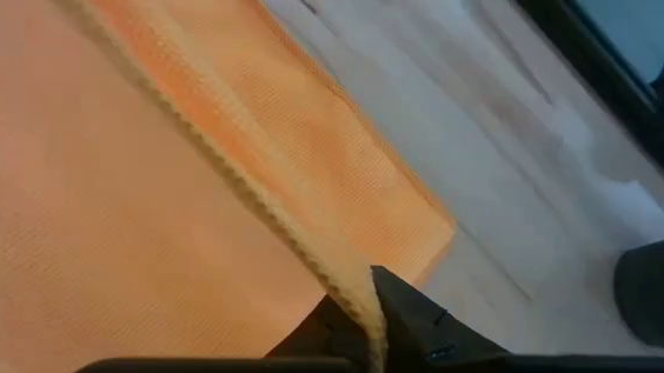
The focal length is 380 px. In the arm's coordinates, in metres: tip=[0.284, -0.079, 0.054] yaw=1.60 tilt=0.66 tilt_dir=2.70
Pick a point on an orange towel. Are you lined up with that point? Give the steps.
Orange towel: pixel (118, 260)
Going straight down, the gripper lands at: (298, 287)
Gap right in the picture ~ -0.076 m
Gap up in the picture ~ 0.010 m
Picture right, in the arm's axes = (cos(yaw), sin(yaw)) = (cos(1.60), sin(1.60)) = (-0.029, 1.000)
Picture up, in the arm's axes = (-sin(yaw), cos(yaw)) = (-1.000, -0.029)
Move = gap right * picture right + gap up * picture up = -0.076 * (-0.029, 1.000) + 0.010 * (-1.000, -0.029) = (-0.008, -0.076) m
Target = tip + move = (0.284, -0.079) + (-0.008, -0.076) = (0.276, -0.155) m
Length of the move = sqrt((-0.008)**2 + (-0.076)**2) = 0.076 m
Lined up (within 0.02 m)? 0.076 >= 0.02, so no
